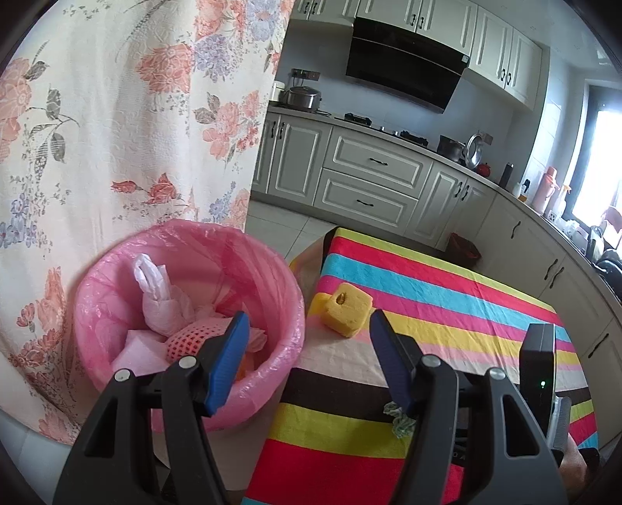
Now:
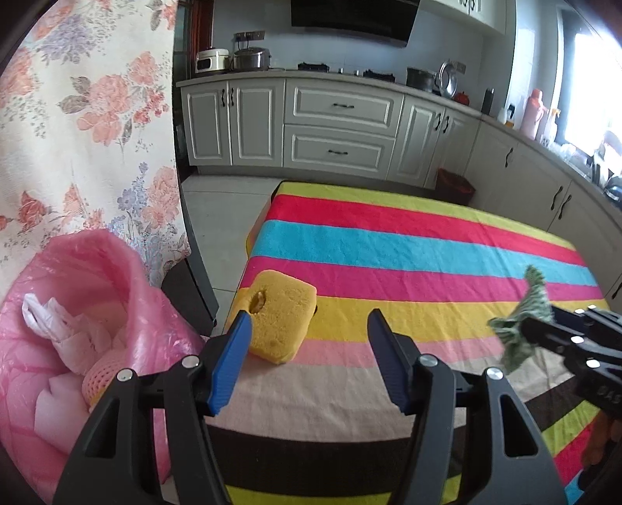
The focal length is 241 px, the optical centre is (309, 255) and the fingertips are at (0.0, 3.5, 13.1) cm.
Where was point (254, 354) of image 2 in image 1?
[332, 329]
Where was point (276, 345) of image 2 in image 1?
[353, 323]
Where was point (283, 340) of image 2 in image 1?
[356, 321]
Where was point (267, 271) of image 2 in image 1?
[345, 283]
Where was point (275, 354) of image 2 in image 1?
[352, 328]
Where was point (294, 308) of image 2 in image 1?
[362, 306]
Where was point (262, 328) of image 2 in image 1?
[345, 312]
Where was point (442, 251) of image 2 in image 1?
[443, 295]
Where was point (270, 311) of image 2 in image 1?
[349, 305]
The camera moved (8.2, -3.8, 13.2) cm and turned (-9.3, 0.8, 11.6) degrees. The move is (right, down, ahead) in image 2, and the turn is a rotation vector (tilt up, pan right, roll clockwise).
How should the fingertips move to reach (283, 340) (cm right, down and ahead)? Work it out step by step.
Match in image 1: (356, 321)
Lens distortion: too large to triangulate
Depth: about 15.8 cm
Right of the camera: about -1.8 cm
Down from the camera: about 5.8 cm
From the fingertips = (right, down, depth) - fingertips = (-1.8, 5.8, 15.8) - (0.0, 3.5, 13.1) = (-1.8, 2.3, 2.7) cm
Between the fingers? no
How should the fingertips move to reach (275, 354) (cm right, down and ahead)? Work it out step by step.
Match in image 1: (352, 328)
Lens distortion: too large to triangulate
Depth: about 15.2 cm
Right of the camera: about -2.3 cm
Down from the camera: about 6.7 cm
From the fingertips = (right, down, depth) - fingertips = (-2.3, 6.7, 15.2) - (0.0, 3.5, 13.1) = (-2.3, 3.2, 2.1) cm
Between the fingers? no
